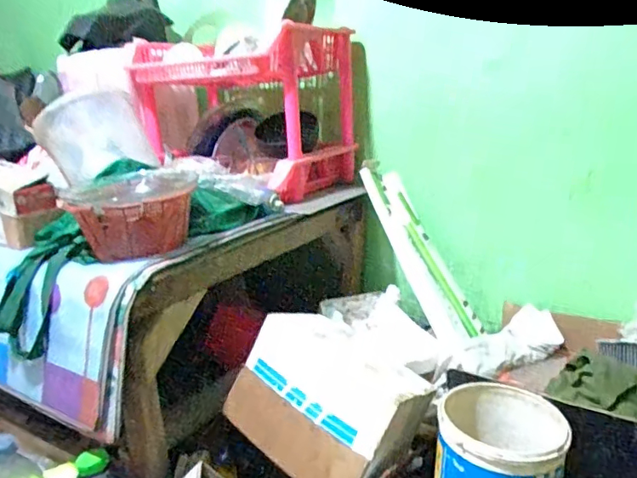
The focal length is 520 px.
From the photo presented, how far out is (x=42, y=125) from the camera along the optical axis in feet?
3.185

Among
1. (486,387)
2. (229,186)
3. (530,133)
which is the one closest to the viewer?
(486,387)

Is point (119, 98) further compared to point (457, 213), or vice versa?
point (457, 213)

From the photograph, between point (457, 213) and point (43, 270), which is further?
point (457, 213)

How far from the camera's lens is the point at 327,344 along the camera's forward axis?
89.6 cm

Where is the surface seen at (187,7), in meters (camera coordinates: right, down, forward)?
(-0.475, -0.840, 1.871)

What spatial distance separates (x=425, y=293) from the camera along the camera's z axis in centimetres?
111.8

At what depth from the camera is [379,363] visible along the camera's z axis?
879mm

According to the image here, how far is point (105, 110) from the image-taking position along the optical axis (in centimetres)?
106.5

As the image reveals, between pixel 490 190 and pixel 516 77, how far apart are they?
9.51 inches

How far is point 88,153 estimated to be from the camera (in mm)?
1044

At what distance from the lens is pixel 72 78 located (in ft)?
3.951

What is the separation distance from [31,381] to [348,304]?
65.1cm

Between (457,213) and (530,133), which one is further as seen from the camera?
(457,213)

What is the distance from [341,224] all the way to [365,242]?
14.7cm

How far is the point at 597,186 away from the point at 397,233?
0.403 metres

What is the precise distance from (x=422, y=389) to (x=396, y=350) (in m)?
0.219

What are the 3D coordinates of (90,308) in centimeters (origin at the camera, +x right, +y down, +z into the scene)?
(-32.6, 9.9, 73.9)

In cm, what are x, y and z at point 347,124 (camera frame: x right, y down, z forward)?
(6.9, -27.3, 123.1)

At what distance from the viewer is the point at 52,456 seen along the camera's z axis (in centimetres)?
103.8

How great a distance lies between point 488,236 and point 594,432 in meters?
0.487

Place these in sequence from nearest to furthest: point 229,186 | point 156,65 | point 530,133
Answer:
point 229,186 < point 530,133 < point 156,65

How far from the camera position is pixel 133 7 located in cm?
126.0
